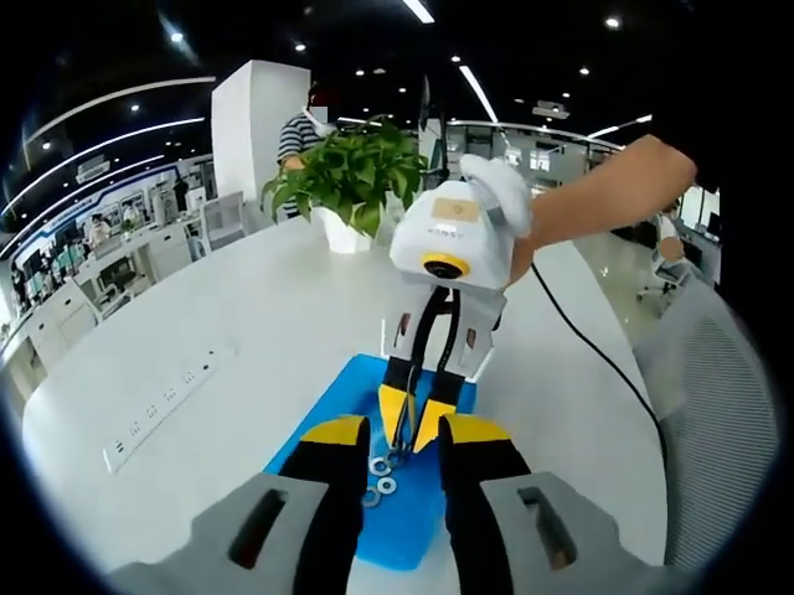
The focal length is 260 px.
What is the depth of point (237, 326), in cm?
38.2
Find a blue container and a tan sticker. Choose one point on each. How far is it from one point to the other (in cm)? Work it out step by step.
Blue container: at (417, 498), depth ≈ 16.6 cm
Tan sticker: at (453, 210), depth ≈ 13.1 cm
Gap across the image ≈ 20.9 cm
Depth gap = 16.6 - 13.1 = 3.5 cm
Total distance = sqrt(gap across the image^2 + depth gap^2) = sqrt(20.9^2 + 3.5^2) = 21.2 cm
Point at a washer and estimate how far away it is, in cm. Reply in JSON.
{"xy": [387, 484], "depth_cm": 17.8}
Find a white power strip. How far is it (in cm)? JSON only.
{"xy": [214, 358], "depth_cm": 30.9}
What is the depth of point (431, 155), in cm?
169.7
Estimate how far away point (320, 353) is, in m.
0.329
